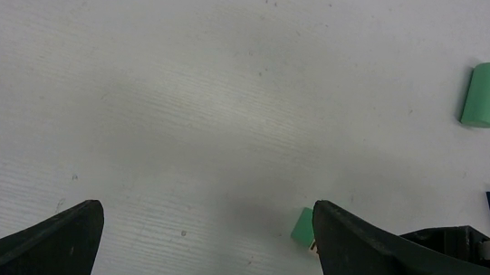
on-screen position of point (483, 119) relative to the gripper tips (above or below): Above
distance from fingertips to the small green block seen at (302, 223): 17.2 cm
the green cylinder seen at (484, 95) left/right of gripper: Right
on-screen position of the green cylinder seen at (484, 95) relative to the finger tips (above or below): Above
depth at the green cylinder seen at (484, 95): 34.2 cm
